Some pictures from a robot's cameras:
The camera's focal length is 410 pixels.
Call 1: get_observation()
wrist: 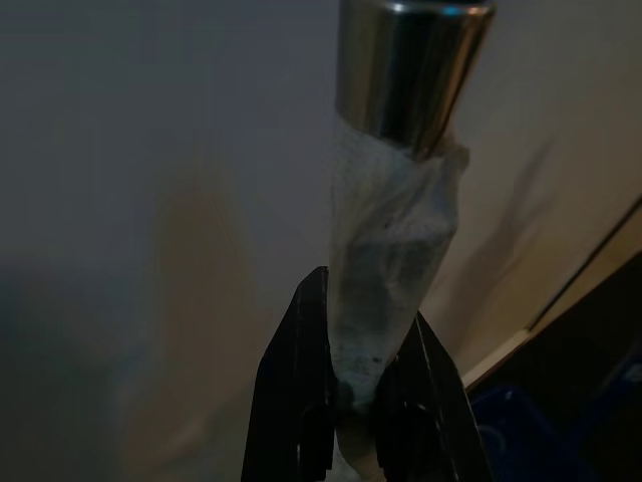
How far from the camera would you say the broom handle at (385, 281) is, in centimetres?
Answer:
approx. 5.8 cm
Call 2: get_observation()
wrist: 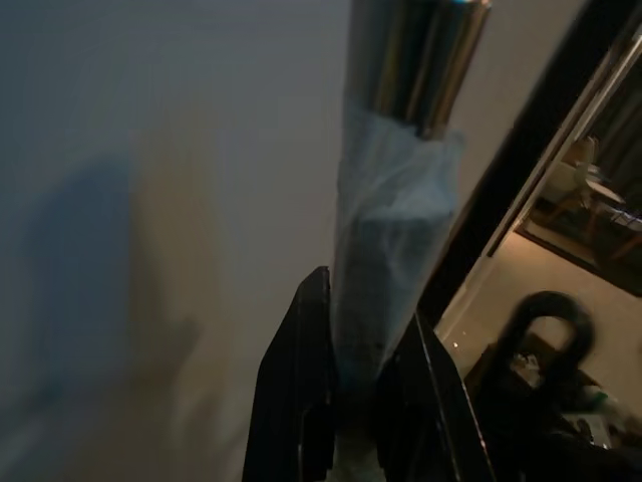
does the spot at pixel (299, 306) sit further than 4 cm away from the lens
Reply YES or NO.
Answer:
YES
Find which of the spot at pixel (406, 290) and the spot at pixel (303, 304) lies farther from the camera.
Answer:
the spot at pixel (303, 304)
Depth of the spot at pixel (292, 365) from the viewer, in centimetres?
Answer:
approx. 6.9 cm
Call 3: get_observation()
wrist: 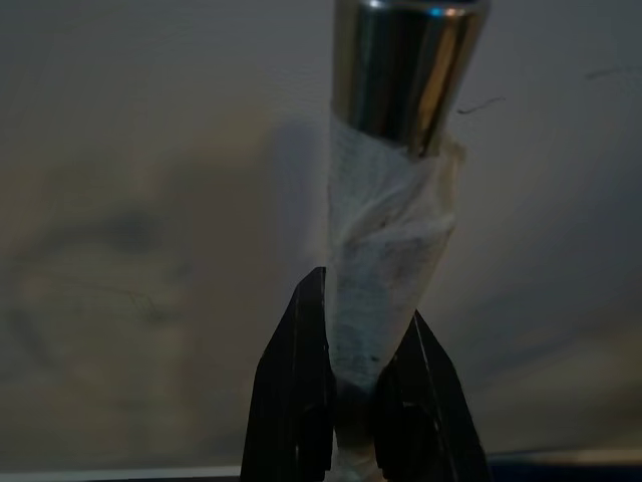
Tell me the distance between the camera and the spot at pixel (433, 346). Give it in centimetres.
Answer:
approx. 7.4 cm
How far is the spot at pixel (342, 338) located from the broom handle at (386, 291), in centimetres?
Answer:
approx. 1.2 cm
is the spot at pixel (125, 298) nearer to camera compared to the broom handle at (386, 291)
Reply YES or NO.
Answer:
NO
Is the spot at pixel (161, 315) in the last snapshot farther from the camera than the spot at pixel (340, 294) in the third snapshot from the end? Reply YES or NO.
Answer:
YES
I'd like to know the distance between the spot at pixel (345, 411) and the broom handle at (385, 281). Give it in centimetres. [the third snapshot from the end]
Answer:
approx. 2.8 cm
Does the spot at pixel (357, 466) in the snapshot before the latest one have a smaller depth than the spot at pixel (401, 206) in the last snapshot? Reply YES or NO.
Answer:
NO
